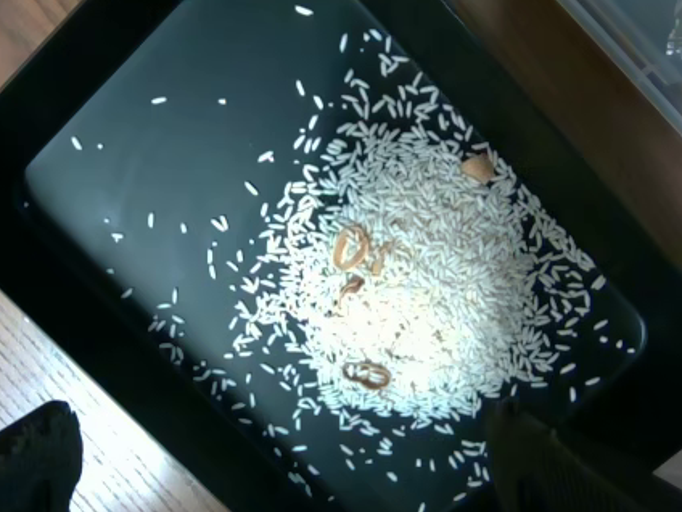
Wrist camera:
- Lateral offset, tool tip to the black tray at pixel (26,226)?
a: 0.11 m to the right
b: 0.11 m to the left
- b: 0.11 m to the left
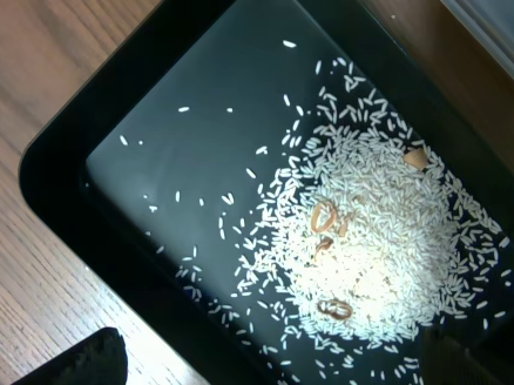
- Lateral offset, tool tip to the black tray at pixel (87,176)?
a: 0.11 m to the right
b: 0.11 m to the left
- b: 0.11 m to the left
